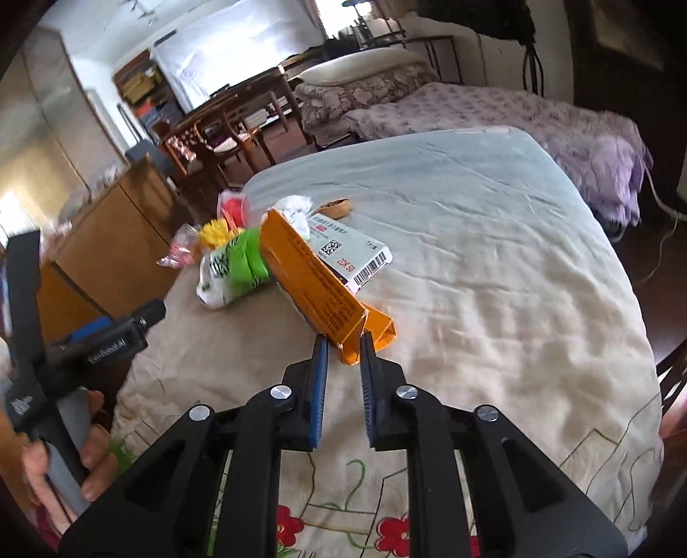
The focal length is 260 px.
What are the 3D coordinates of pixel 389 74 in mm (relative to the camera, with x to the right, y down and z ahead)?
(244, -1098, 1137)

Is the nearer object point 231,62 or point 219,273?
point 219,273

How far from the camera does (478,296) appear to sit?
15.8 centimetres

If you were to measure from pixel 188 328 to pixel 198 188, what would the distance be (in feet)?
4.617

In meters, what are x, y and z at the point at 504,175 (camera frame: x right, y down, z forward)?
(0.164, -0.101, 0.222)

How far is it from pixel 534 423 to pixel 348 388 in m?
0.111

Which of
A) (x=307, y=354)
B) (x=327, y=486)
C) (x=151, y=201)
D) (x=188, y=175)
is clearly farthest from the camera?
(x=188, y=175)

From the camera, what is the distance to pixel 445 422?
0.201 feet

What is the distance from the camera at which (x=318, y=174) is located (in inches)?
13.53

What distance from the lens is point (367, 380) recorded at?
0.283 feet

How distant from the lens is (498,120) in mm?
727

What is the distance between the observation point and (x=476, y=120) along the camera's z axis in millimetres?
771

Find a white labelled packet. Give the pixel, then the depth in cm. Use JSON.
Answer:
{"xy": [352, 253], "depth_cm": 19.1}

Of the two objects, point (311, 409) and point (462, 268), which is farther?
point (462, 268)

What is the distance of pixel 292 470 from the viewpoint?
0.399 ft

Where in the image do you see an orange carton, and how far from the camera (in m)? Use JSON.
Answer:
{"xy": [313, 274], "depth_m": 0.137}

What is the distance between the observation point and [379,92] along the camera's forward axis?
114.0cm

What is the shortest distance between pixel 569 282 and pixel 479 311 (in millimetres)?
73

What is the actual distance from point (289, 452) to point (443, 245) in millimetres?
183
